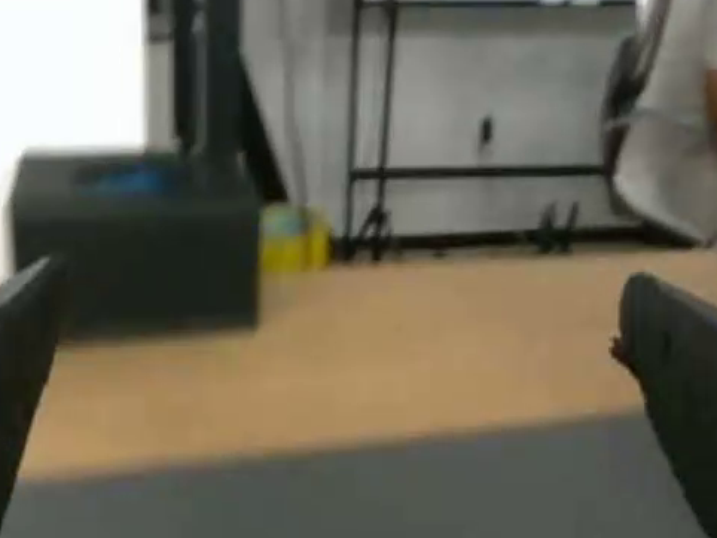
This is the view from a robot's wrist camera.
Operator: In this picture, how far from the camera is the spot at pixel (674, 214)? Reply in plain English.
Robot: It's roughly 2246 millimetres from the lens.
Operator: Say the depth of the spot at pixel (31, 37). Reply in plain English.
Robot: 618 millimetres from the camera.
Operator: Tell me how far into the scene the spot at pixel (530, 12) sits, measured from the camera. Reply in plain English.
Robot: About 3197 millimetres from the camera.
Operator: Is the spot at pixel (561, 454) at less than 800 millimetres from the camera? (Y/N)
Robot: Y
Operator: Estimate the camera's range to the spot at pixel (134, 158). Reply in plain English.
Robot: The camera is 647 millimetres from the spot at pixel (134, 158).
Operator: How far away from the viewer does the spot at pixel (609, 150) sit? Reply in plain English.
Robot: I'd estimate 2434 millimetres.
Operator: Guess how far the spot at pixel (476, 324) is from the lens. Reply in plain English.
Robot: The camera is 672 millimetres from the spot at pixel (476, 324).
